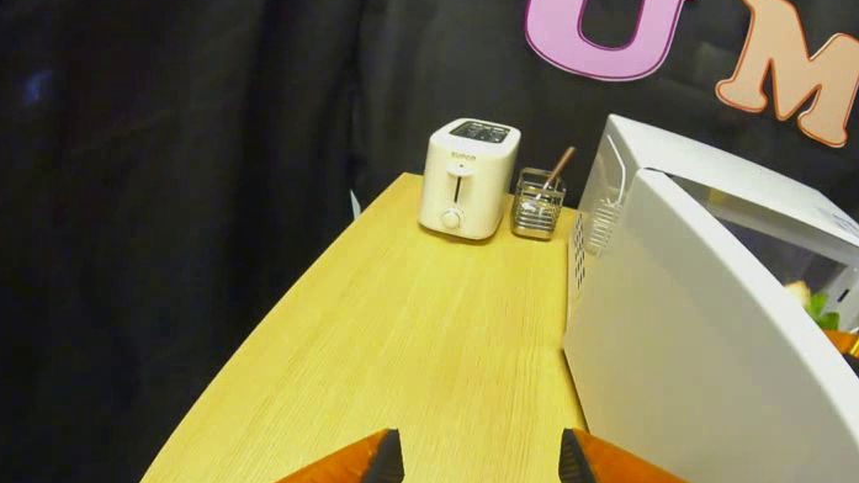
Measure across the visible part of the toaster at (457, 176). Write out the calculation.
Real span ≈ 12.7 cm
Opposite edges: (425, 169), (508, 187)
Span in the image = √((508 - 425)² + (187 - 169)²) = 85 px
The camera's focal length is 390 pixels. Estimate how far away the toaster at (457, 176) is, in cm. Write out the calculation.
Distance from the camera = focal length × real span / span in the image = 390 × 12.7 / 85 = 58.3 cm
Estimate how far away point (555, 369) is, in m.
0.420
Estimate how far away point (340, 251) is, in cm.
52.1
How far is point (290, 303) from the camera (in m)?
0.413
